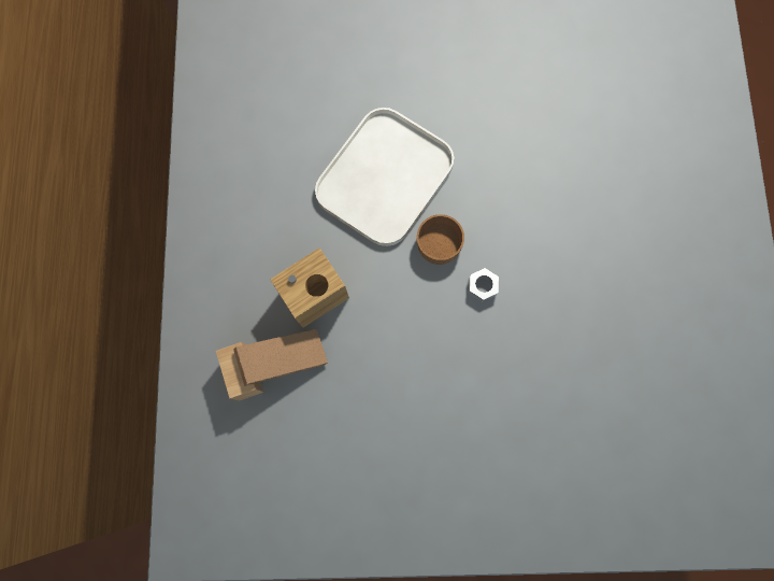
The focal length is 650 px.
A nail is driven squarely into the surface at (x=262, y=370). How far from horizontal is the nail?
59 deg.
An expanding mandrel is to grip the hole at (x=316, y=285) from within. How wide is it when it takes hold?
3 centimeters.
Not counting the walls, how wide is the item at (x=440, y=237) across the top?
6 centimeters.
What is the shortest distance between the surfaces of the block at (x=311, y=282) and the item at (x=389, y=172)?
6 centimeters.
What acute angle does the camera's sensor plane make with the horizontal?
13 deg.
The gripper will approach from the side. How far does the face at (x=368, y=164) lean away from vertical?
90 deg.
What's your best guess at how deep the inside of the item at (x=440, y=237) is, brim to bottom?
3 centimeters.
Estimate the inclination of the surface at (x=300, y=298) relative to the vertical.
90 deg.
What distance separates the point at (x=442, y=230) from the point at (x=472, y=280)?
9 centimeters.
